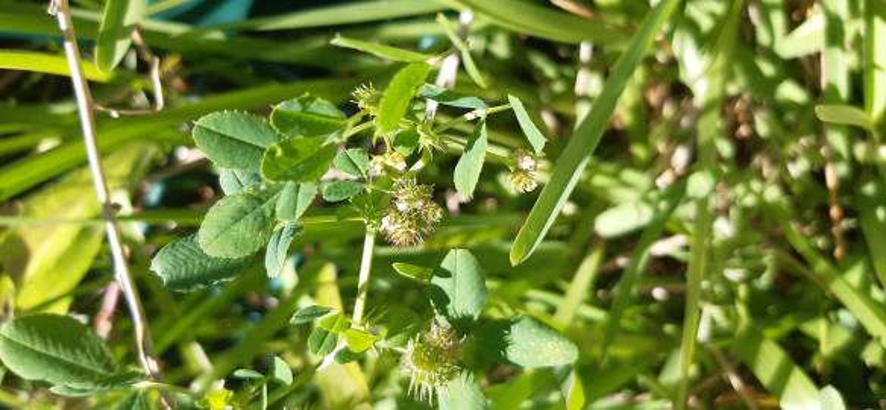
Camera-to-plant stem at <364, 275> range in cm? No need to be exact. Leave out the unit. 26
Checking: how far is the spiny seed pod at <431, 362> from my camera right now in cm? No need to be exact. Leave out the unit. 25
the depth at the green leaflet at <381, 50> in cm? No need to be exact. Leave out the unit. 27
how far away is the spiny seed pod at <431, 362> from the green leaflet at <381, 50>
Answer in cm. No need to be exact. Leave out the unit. 6
